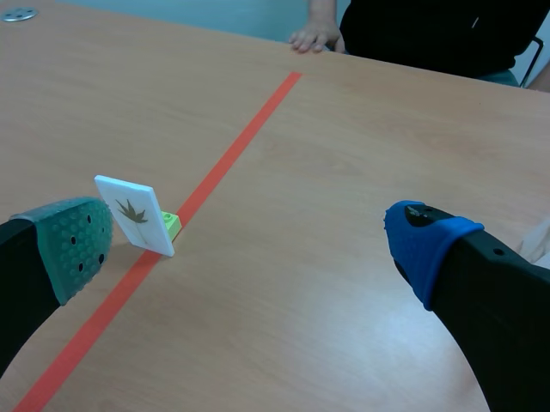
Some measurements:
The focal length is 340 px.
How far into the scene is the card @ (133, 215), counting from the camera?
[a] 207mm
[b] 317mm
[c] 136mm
b
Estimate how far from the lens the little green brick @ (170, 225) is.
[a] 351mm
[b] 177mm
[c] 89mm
a
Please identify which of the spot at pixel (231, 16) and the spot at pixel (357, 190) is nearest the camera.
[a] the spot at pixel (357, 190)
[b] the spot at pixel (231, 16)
a
